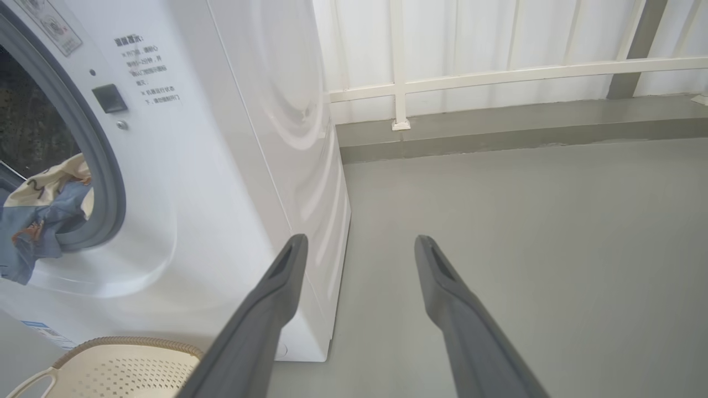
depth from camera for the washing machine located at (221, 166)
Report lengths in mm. 235mm
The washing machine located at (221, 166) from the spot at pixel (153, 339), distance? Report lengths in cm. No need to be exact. 35cm
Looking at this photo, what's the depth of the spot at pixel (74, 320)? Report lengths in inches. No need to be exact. 18in
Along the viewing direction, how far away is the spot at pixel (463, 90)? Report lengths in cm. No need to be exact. 113cm
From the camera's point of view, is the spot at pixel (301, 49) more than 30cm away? Yes
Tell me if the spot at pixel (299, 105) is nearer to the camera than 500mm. Yes
